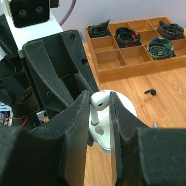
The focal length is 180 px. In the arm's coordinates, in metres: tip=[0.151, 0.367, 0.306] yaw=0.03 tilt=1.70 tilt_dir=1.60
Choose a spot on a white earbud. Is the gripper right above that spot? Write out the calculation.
White earbud: pixel (100, 100)
Where the gripper would land: (99, 108)
Gap right in the picture ≈ 0.002 m
Gap up in the picture ≈ -0.007 m (as if seen from straight overhead; perspective puts the point's pixel above the landing spot)
Picture right, in the arm's axes = (cos(yaw), sin(yaw)) = (cos(0.03), sin(0.03)) = (1.000, 0.030)
Picture up, in the arm's axes = (-sin(yaw), cos(yaw)) = (-0.030, 1.000)
Move = gap right × picture right + gap up × picture up = 0.002 × (1.000, 0.030) + (-0.007) × (-0.030, 1.000) = (0.002, -0.007) m
Target = tip + move = (0.151, 0.367) + (0.002, -0.007) = (0.153, 0.360) m
Length of the move = √(0.002² + (-0.007)²) = 0.007 m
Lined up (within 0.02 m)? 0.007 < 0.02, so yes
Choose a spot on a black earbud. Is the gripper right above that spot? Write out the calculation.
Black earbud: pixel (151, 92)
Where the gripper would land: (99, 108)
Gap right in the picture ≈ 0.140 m
Gap up in the picture ≈ 0.255 m
Picture right, in the arm's axes = (cos(yaw), sin(yaw)) = (cos(0.03), sin(0.03)) = (1.000, 0.030)
Picture up, in the arm's axes = (-sin(yaw), cos(yaw)) = (-0.030, 1.000)
Move = gap right × picture right + gap up × picture up = 0.140 × (1.000, 0.030) + 0.255 × (-0.030, 1.000) = (0.132, 0.259) m
Target = tip + move = (0.151, 0.367) + (0.132, 0.259) = (0.283, 0.626) m
Length of the move = √(0.132² + 0.259²) = 0.291 m
Lined up (within 0.02 m)? 0.291 ≥ 0.02, so no
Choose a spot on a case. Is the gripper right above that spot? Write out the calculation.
Case: pixel (103, 137)
Where the gripper would land: (99, 108)
Gap right in the picture ≈ 0.004 m
Gap up in the picture ≈ -0.022 m
Picture right, in the arm's axes = (cos(yaw), sin(yaw)) = (cos(0.03), sin(0.03)) = (1.000, 0.030)
Picture up, in the arm's axes = (-sin(yaw), cos(yaw)) = (-0.030, 1.000)
Move = gap right × picture right + gap up × picture up = 0.004 × (1.000, 0.030) + (-0.022) × (-0.030, 1.000) = (0.005, -0.022) m
Target = tip + move = (0.151, 0.367) + (0.005, -0.022) = (0.156, 0.345) m
Length of the move = √(0.005² + (-0.022)²) = 0.023 m
Lined up (within 0.02 m)? 0.023 ≥ 0.02, so no
